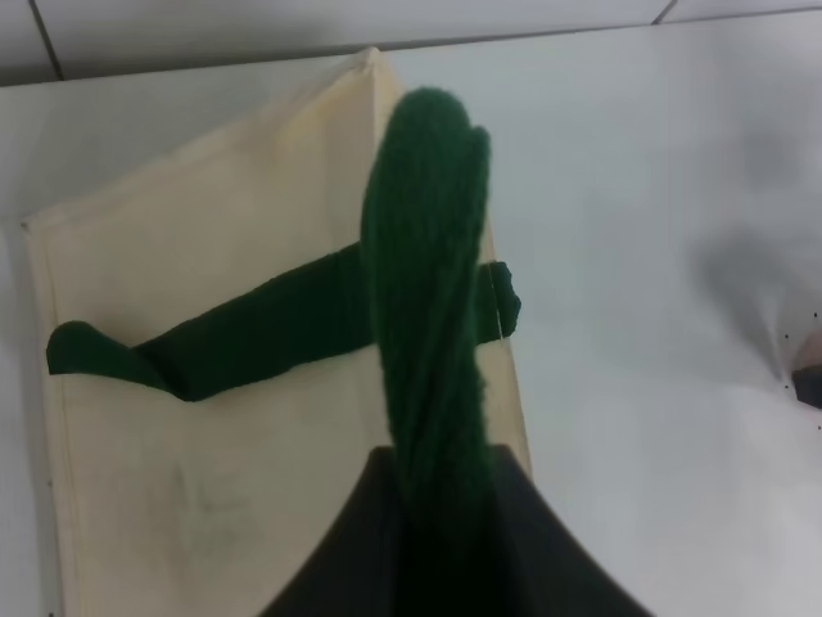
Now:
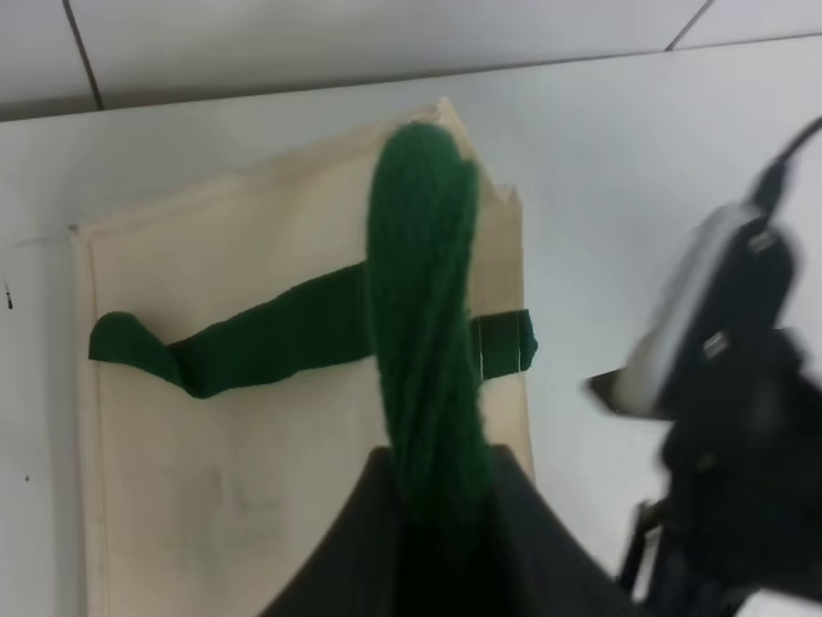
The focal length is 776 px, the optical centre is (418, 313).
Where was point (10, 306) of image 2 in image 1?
out of view
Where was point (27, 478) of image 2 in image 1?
out of view
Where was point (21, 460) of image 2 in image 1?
out of view
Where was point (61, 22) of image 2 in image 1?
out of view
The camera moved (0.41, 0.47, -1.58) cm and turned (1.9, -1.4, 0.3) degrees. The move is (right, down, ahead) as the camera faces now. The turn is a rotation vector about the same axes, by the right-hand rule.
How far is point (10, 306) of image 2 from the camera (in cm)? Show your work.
In image 1: out of view, so can't triangulate
Estimated depth ≈ 43.5 cm
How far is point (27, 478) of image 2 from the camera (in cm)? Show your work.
In image 1: out of view, so can't triangulate
Estimated depth ≈ 42.0 cm
